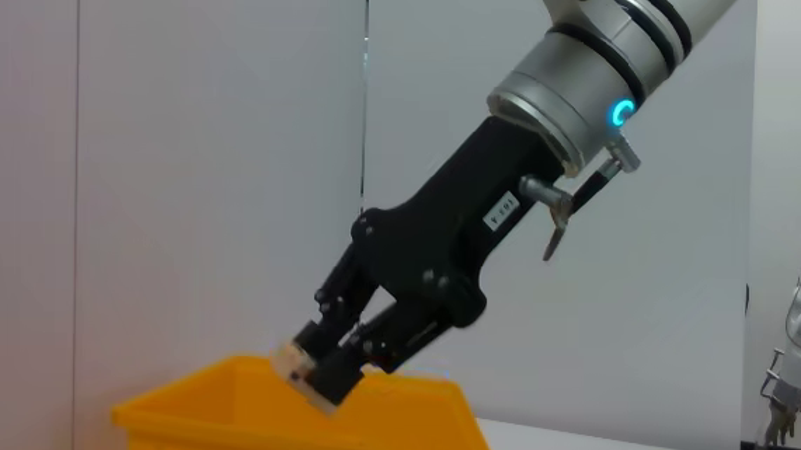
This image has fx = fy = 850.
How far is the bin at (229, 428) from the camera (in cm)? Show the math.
Physical size ~ 23.4 cm
Opposite edges: (117, 424), (476, 424)
Apparent size = 476 - 117 = 359 px
Distance = focal length * physical size / apparent size = 850 * 23.4 / 359 = 55.4 cm
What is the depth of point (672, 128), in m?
0.834
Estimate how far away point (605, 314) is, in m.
0.863
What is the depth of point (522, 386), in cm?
89.5
